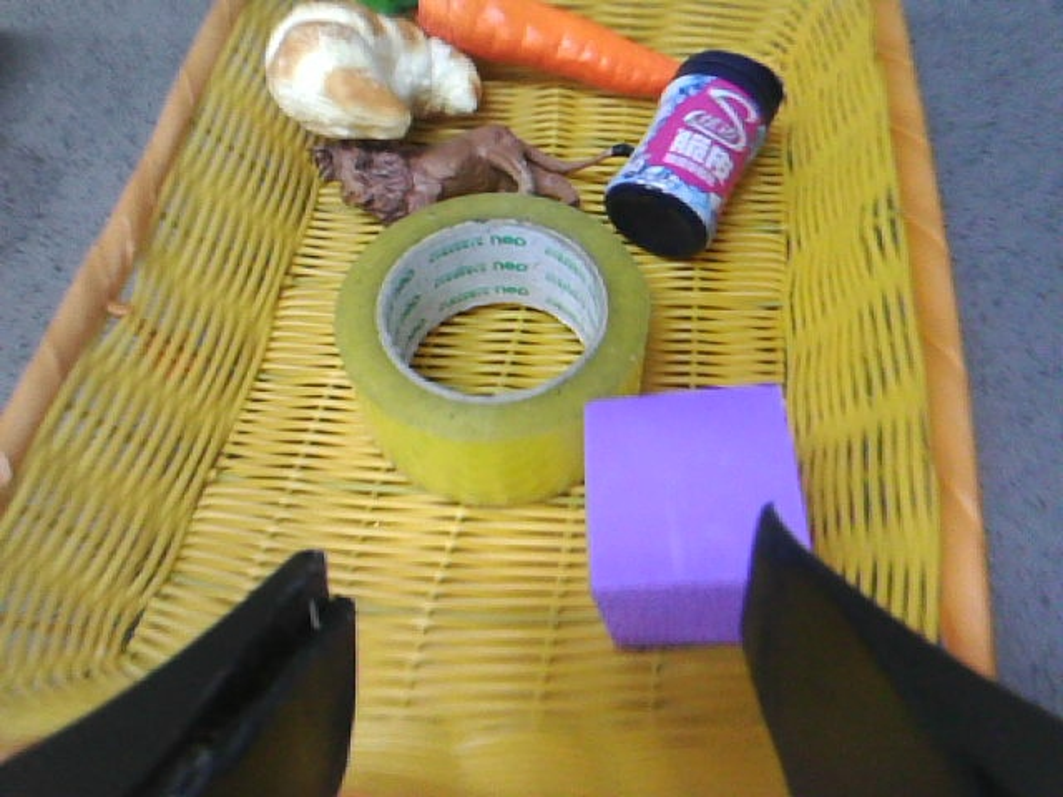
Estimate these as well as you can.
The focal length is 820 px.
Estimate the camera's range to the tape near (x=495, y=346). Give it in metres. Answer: ~0.339 metres.
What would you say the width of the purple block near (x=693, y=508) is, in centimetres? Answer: ~5.8 centimetres.
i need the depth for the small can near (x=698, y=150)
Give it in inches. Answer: ~12.9 inches.
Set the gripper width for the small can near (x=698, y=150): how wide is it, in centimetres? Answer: ~4.2 centimetres.
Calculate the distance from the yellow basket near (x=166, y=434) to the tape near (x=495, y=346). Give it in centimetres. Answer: ~12.9 centimetres.
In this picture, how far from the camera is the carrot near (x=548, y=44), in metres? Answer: ~0.387 metres.
